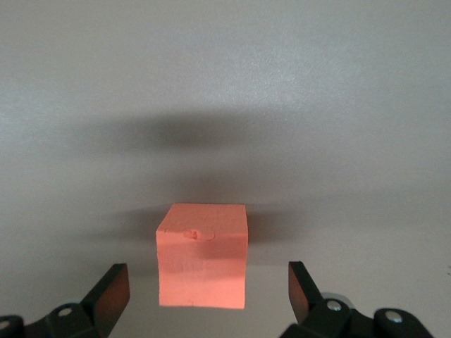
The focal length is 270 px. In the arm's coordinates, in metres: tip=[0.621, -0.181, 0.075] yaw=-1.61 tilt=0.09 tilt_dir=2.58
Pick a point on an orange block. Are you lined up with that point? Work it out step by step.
Orange block: at (202, 257)
Where the gripper would land: (211, 256)
Error right in the picture ~ -0.006 m
Error up in the picture ~ 0.000 m
Picture right, in the arm's axes = (cos(yaw), sin(yaw)) = (cos(-1.61), sin(-1.61)) = (-0.039, -0.999)
Picture up, in the arm's axes = (-sin(yaw), cos(yaw)) = (0.999, -0.039)
Move = error right * picture right + error up * picture up = -0.006 * (-0.039, -0.999) + 0.000 * (0.999, -0.039) = (0.000, 0.006) m
New position = tip + move = (0.621, -0.181) + (0.000, 0.006) = (0.621, -0.175) m
Length of the move = sqrt(0.000**2 + 0.006**2) = 0.006 m
Lined up (within 0.02 m)? 0.006 < 0.02, so yes
